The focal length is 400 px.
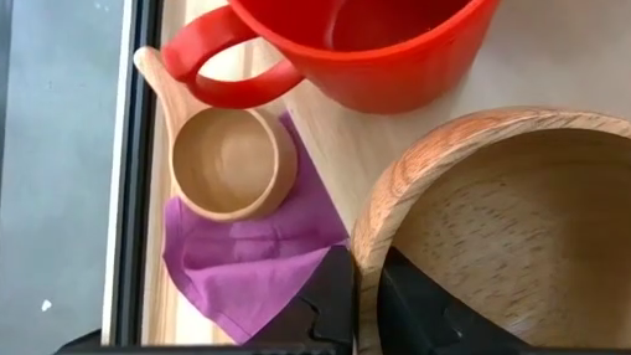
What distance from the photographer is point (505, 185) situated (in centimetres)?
12.2

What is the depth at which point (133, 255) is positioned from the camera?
380mm

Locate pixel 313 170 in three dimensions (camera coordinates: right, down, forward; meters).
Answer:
(-0.002, -0.005, 0.332)

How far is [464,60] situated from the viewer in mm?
136

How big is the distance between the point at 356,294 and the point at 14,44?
1.986 meters

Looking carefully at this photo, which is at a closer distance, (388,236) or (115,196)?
(388,236)

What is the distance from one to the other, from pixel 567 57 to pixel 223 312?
1.017 feet

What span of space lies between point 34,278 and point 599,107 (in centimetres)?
180.5

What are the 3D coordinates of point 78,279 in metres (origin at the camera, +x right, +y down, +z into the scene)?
(-0.839, 0.364, 1.438)

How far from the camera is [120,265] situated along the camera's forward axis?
38.2cm

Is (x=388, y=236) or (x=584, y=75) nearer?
(x=388, y=236)

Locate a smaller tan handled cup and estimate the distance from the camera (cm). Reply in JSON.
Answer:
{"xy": [229, 163], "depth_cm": 34.6}

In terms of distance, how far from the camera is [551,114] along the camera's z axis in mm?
89

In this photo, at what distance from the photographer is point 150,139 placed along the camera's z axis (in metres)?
0.393

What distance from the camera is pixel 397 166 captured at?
10.3 cm

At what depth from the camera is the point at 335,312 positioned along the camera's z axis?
0.067 meters

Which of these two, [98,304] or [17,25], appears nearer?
[98,304]

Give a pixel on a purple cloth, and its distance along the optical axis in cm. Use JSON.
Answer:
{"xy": [249, 262], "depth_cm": 33.2}

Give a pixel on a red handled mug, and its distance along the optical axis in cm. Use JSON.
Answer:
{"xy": [361, 26], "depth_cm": 19.0}

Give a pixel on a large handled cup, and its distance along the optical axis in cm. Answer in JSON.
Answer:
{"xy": [399, 76], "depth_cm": 12.4}

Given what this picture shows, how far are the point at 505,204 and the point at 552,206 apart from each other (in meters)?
0.015
